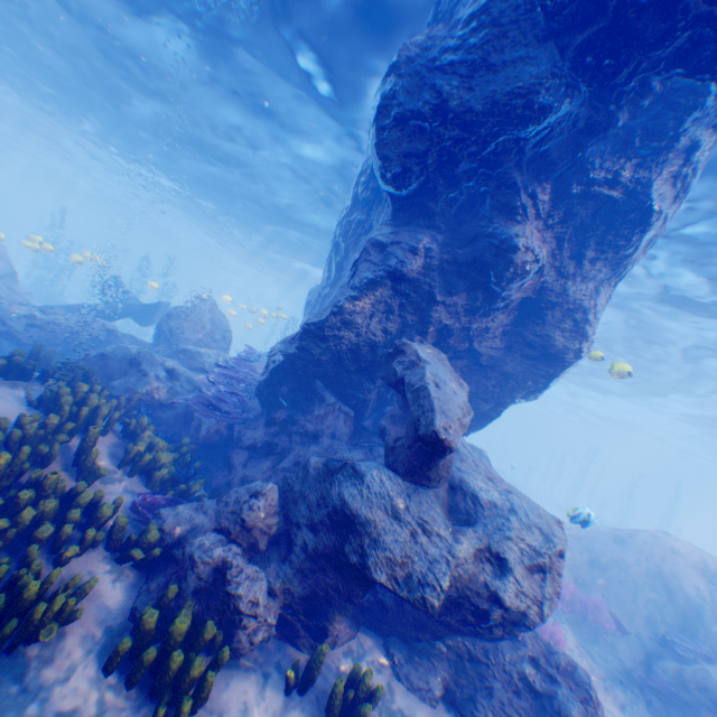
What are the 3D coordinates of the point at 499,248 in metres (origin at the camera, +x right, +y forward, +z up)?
(2.71, 6.90, 2.12)

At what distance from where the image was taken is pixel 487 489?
6207 millimetres

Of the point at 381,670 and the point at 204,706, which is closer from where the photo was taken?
the point at 204,706

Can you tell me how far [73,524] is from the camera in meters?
4.46

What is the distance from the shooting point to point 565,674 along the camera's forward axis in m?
5.77

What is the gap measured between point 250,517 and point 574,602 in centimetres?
1137

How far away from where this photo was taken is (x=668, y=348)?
2023 centimetres

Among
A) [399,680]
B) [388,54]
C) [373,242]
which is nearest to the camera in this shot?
[399,680]

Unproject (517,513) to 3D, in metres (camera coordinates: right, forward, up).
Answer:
(2.56, 5.79, -2.50)

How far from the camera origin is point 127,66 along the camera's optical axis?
49.7 feet

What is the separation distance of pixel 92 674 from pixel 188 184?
28905 millimetres

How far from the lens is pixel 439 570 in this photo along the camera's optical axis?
15.5ft

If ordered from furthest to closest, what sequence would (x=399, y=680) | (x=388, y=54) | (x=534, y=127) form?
1. (x=388, y=54)
2. (x=534, y=127)
3. (x=399, y=680)

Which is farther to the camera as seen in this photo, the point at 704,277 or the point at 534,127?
the point at 704,277

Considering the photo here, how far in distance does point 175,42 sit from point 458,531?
1738 cm

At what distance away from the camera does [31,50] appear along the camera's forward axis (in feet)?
55.8

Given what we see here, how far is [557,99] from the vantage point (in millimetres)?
5707

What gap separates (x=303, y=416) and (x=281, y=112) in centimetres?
1248

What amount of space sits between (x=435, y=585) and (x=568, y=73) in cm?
776

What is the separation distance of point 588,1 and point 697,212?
8980 mm

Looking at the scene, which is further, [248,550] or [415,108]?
[415,108]

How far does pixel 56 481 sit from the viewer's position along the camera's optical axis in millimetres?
4562

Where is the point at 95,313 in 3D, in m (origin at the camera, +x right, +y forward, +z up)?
(-11.32, 15.45, 1.96)
